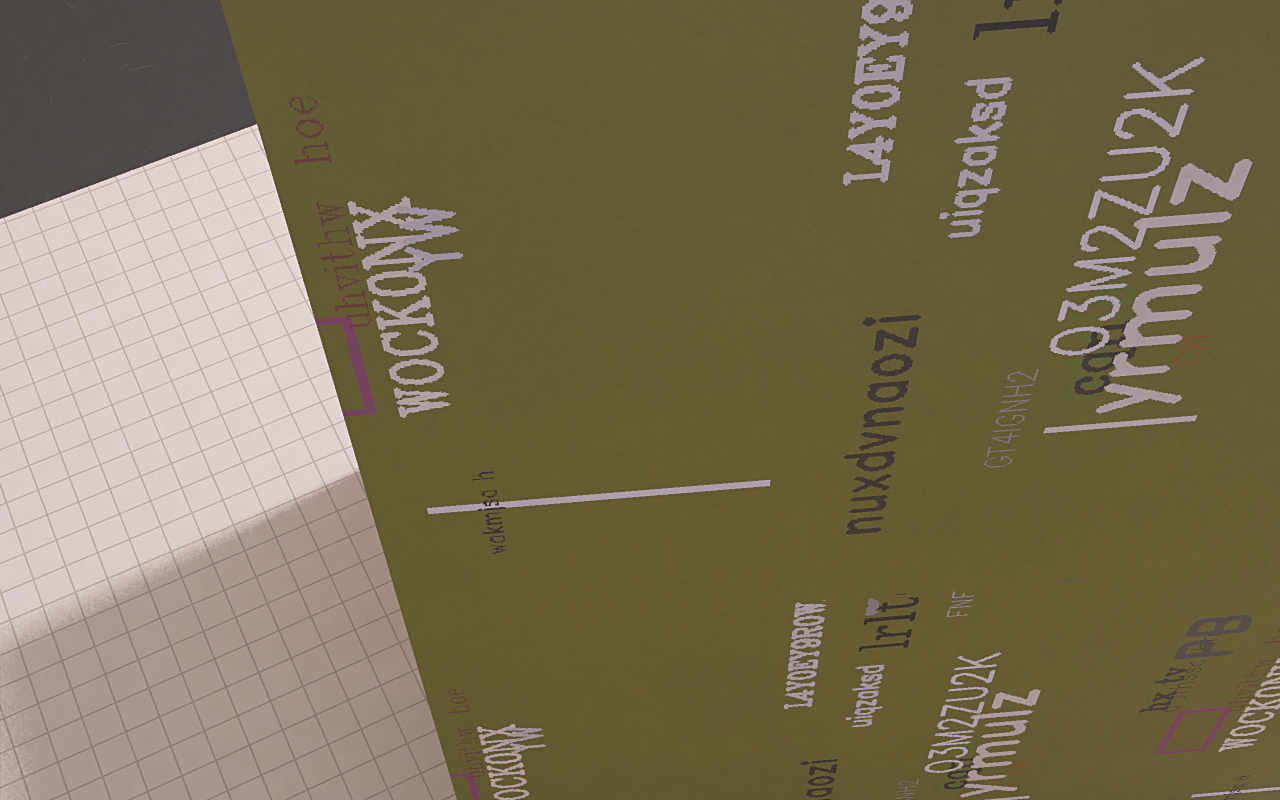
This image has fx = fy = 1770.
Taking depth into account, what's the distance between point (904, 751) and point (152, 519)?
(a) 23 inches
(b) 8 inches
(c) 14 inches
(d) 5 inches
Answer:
b
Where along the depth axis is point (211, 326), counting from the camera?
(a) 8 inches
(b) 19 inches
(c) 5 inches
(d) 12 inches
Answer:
b
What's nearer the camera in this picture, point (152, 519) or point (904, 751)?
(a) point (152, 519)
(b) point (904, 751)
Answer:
b
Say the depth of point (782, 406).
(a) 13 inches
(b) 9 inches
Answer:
b
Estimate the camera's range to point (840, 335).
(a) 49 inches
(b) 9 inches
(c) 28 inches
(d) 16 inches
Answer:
b
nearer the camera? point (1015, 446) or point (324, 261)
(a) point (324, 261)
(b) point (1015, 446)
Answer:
a
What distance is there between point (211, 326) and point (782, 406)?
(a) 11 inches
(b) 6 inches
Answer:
a
